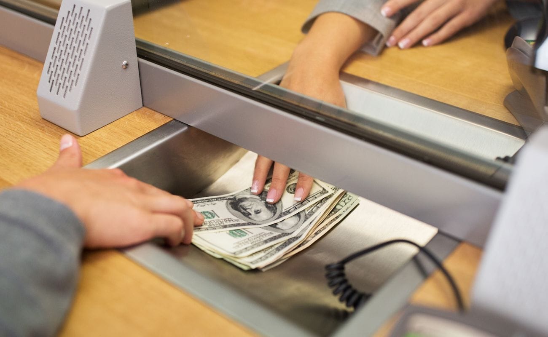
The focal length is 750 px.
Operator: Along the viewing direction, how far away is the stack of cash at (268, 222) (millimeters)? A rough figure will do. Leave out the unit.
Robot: 706
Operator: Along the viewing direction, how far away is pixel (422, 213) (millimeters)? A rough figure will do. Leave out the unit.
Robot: 611
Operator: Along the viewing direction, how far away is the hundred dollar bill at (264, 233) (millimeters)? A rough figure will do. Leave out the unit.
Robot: 690
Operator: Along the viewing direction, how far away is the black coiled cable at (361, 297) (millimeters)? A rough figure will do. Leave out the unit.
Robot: 603
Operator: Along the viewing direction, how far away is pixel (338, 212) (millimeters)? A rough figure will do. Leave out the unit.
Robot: 717
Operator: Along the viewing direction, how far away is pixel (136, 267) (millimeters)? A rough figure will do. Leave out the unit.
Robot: 571
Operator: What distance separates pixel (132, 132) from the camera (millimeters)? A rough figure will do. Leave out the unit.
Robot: 714
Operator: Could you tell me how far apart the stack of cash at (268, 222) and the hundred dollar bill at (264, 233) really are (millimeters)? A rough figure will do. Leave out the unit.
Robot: 19
